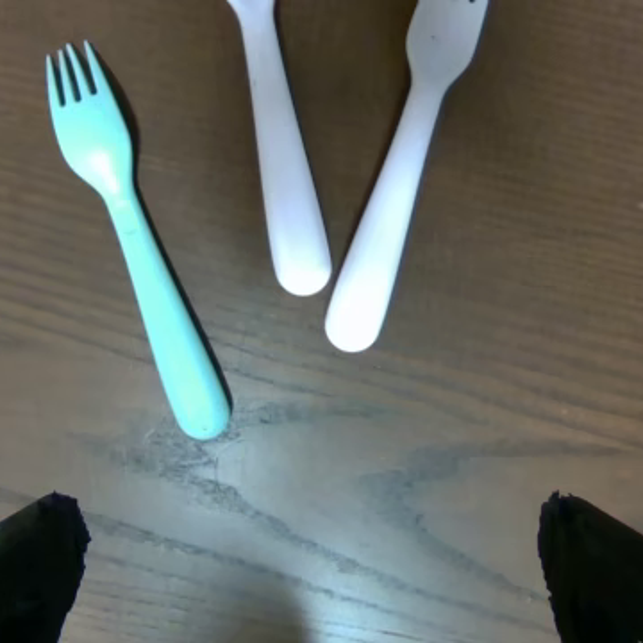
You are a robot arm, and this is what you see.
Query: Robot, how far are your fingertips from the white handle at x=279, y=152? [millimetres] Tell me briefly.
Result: 155 mm away.
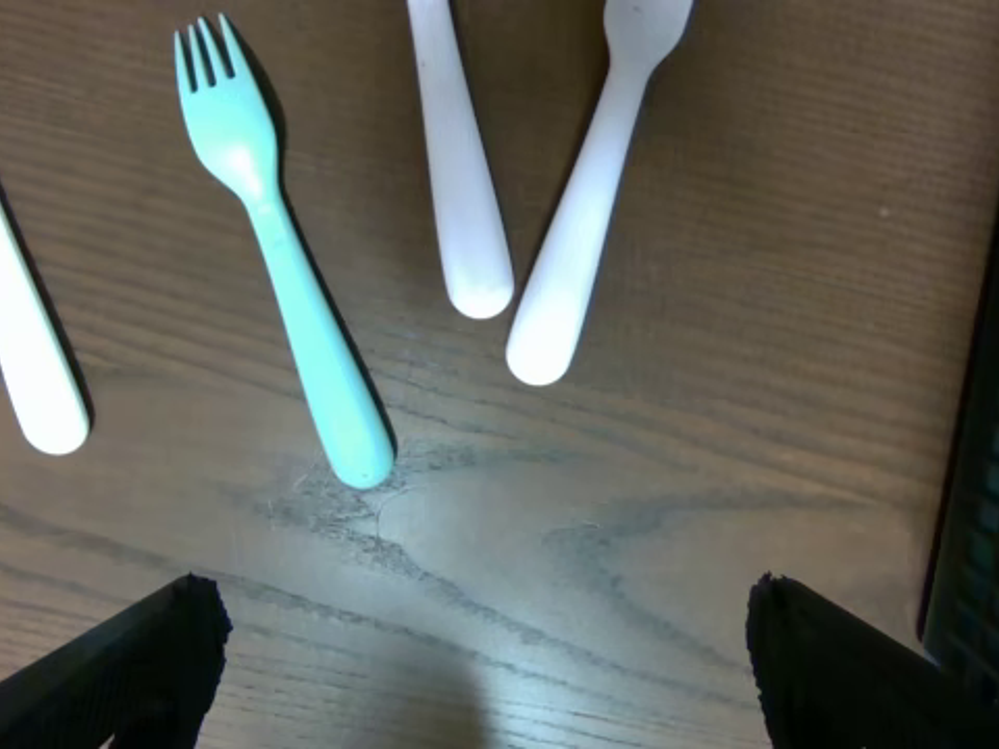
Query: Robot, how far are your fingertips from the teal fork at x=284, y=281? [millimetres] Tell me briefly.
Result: 154 mm away.
